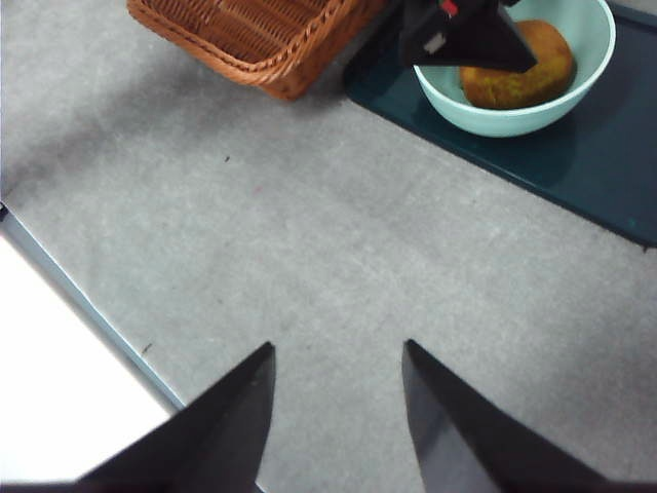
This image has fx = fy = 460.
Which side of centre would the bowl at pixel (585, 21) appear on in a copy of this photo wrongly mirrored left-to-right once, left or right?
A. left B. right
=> A
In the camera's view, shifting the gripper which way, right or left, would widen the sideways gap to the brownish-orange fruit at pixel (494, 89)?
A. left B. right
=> A
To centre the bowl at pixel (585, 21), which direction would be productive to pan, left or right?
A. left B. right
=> B
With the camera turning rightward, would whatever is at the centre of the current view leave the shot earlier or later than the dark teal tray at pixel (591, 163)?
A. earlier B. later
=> A
